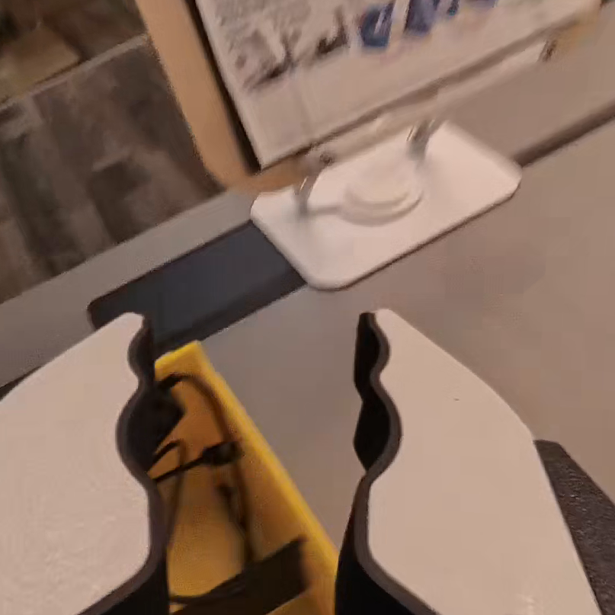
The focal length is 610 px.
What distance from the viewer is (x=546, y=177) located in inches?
23.73

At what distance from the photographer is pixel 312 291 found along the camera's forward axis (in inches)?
21.82

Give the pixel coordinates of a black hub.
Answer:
(237, 590)

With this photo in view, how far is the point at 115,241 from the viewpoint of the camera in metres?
1.83

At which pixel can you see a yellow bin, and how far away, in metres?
[242, 427], 0.347 metres

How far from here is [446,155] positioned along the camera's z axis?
2.118ft

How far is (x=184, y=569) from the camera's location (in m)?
0.39

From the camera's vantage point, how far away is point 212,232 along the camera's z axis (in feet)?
2.07
